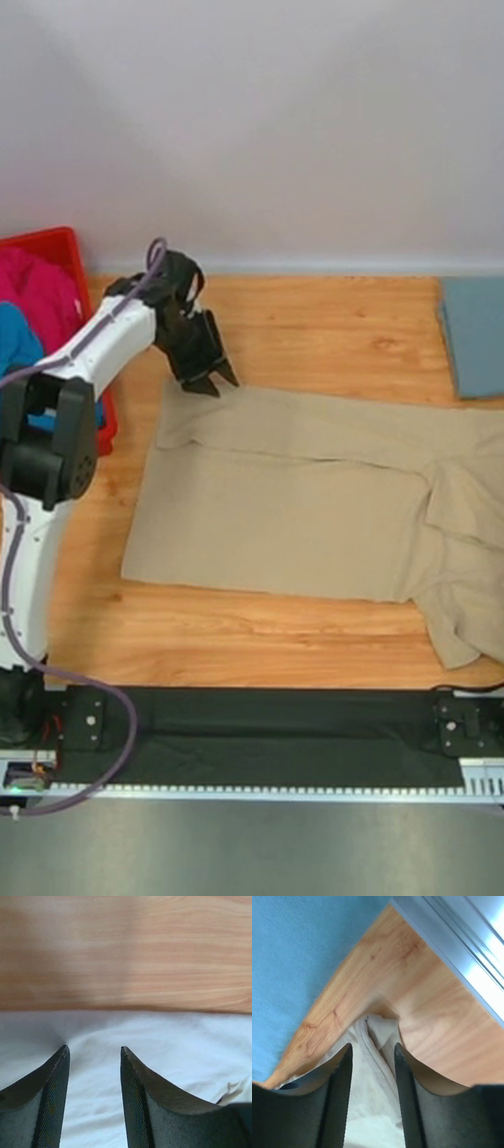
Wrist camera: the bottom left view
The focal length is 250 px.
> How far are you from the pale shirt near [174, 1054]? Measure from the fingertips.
Something like 0.118 m.
